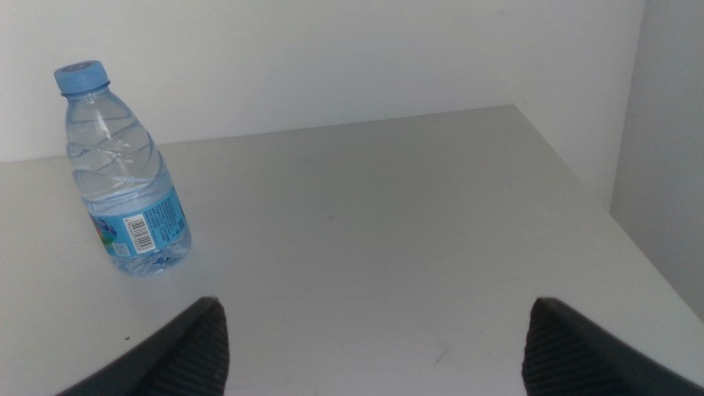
Suppose the picture is rotated 270 degrees counterclockwise. Is the bottle at (121, 171) then in the bottom or top half?
A. top
B. bottom
Answer:
A.
Is the pixel column number of the bottle at (121, 171) higher than that of the image's centre column?
A. yes
B. no
Answer:
B.
